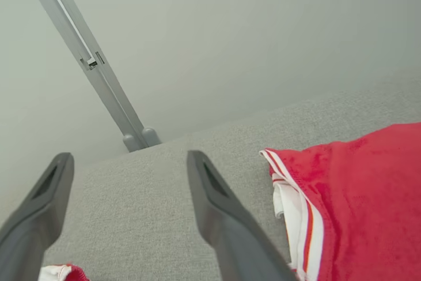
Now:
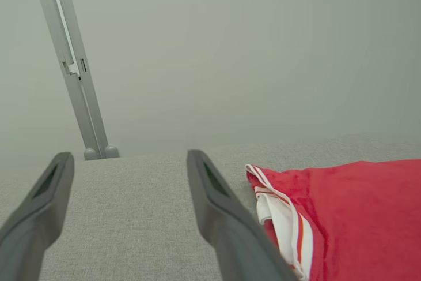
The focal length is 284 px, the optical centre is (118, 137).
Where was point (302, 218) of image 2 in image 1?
[313, 212]
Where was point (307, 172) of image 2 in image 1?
[330, 148]
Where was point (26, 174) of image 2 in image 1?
hidden
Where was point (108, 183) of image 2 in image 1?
[134, 183]
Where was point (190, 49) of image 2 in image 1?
[203, 13]
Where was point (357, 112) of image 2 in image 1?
[419, 32]
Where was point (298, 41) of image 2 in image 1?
out of view
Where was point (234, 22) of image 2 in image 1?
out of view
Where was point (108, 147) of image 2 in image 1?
[145, 130]
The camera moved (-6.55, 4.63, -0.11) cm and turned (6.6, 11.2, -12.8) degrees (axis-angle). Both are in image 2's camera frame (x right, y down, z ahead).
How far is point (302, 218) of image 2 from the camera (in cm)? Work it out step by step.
Same point in image 1: (313, 212)
Lens distortion: small
With the camera's turn undone = (313, 212) rotated by (-6.6, -11.2, 12.8) degrees = (224, 272)
Shift in x = 224 − 302 = -78 px
Pixels from centre = 224 − 118 = 106 px
Depth = (focal length × move right − pixels from centre × move ahead) / shift = (284 × (-6.55) − 106 × (-0.11)) / (-78) = (-1860.2 − (-11.66)) / (-78) = -1848.54 / (-78) = 23.7 cm
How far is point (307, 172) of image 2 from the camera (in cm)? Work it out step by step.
Same point in image 1: (330, 148)
Lens distortion: small
With the camera's turn undone = (330, 148) rotated by (-6.6, -11.2, 12.8) degrees = (247, 215)
Shift in x = 247 − 307 = -60 px
Pixels from centre = 247 − 118 = 129 px
Depth = (focal length × move right − pixels from centre × move ahead) / shift = (284 × (-6.55) − 129 × (-0.11)) / (-60) = (-1860.2 − (-14.19)) / (-60) = -1846.01 / (-60) = 30.8 cm
